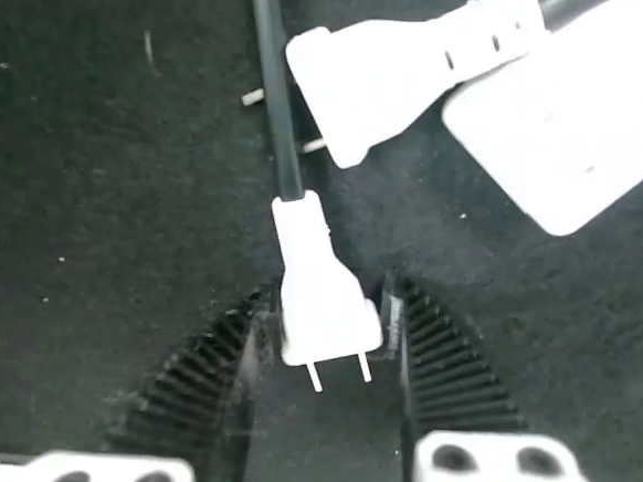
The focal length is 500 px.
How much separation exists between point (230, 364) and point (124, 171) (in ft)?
0.149

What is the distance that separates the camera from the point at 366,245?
0.112 metres

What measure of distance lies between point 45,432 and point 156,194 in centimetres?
8.3

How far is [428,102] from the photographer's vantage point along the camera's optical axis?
0.082m

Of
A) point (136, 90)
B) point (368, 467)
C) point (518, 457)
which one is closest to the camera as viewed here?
point (518, 457)

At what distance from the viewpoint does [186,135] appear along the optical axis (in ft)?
0.331

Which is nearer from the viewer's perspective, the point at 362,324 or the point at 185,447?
the point at 185,447

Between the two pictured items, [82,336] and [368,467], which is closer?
[82,336]

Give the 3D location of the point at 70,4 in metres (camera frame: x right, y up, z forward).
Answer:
(-0.045, 0.042, 0.090)

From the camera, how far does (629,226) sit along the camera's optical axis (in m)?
0.109

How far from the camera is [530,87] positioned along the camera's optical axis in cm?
7.7

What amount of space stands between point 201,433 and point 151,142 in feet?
0.186

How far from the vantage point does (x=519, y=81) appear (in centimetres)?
7.7

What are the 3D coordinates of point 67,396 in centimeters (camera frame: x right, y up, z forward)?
(-6.7, -4.1, 13.5)

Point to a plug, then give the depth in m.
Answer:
[314,278], 0.102 m

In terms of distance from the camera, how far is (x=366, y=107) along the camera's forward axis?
3.29 inches

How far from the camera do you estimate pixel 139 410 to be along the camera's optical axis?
0.288 feet

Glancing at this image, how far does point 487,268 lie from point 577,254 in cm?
2.0
